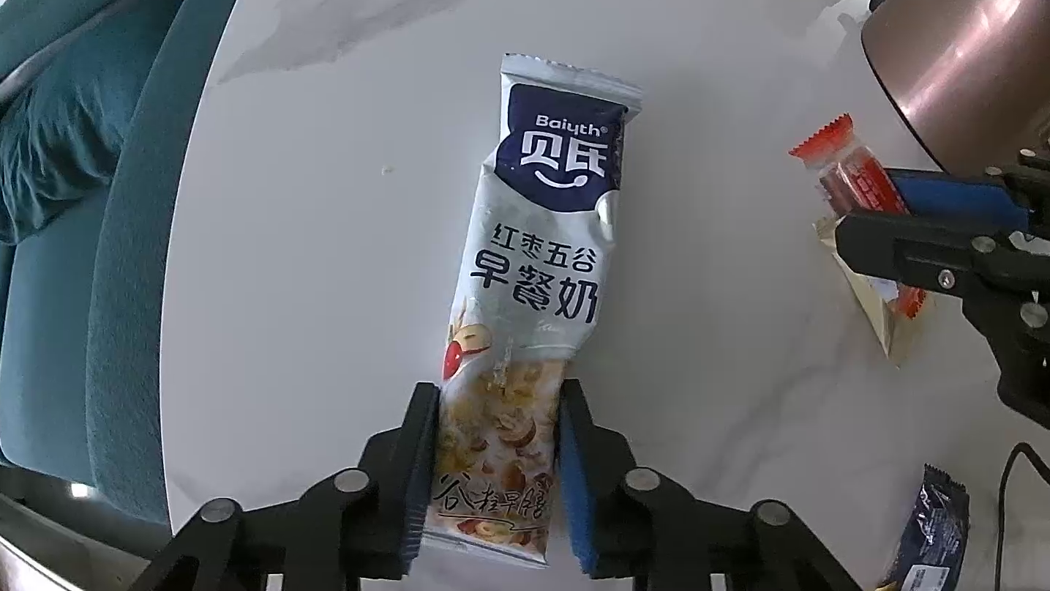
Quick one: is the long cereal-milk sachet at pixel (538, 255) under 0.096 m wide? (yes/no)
yes
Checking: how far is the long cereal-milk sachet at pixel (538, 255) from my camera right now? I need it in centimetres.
12.0 cm
